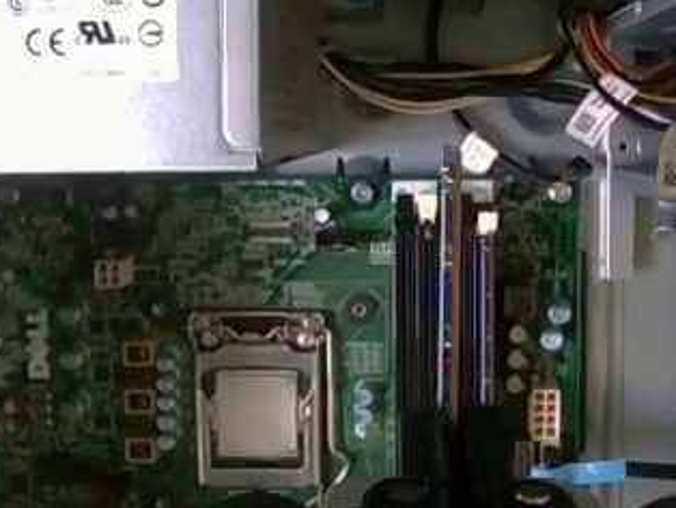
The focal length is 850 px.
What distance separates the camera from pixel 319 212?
12.13 inches

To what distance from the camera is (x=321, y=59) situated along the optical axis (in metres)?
0.290

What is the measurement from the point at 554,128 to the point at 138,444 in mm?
195

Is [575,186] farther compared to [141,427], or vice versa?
[141,427]

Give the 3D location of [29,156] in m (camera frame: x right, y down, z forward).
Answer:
(-0.062, -0.020, 0.174)

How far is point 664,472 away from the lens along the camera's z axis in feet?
1.017

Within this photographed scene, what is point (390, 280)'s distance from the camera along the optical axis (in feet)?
1.035

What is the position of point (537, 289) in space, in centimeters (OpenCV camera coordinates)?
(7.3, 1.3, 31.0)

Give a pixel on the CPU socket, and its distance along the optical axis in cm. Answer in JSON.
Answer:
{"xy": [259, 418], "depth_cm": 32.2}

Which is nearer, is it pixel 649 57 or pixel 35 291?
pixel 649 57

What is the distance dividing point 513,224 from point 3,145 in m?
0.190

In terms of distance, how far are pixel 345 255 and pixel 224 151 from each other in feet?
0.490

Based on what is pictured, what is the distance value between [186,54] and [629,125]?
0.636 feet

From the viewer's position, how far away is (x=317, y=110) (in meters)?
0.279

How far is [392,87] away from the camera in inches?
11.73

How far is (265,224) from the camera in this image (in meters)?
0.316

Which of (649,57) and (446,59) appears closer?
(649,57)

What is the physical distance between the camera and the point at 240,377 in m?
0.320
